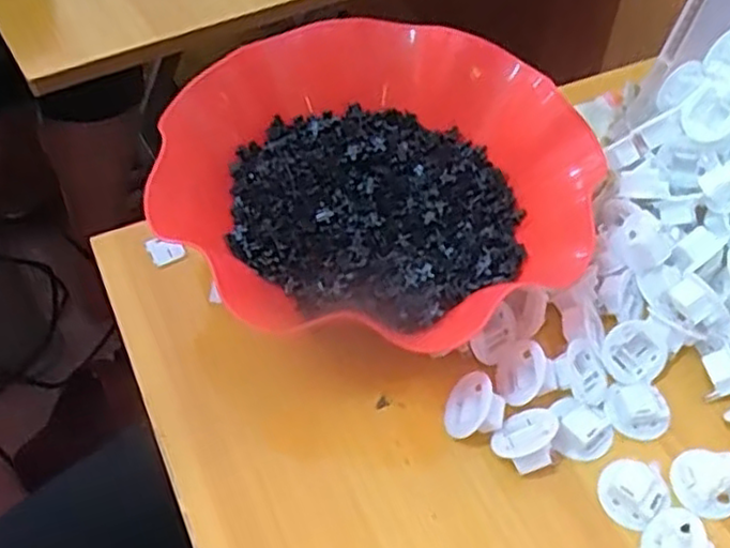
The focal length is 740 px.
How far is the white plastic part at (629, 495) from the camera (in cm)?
33.5
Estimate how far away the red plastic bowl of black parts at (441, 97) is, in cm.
39.1
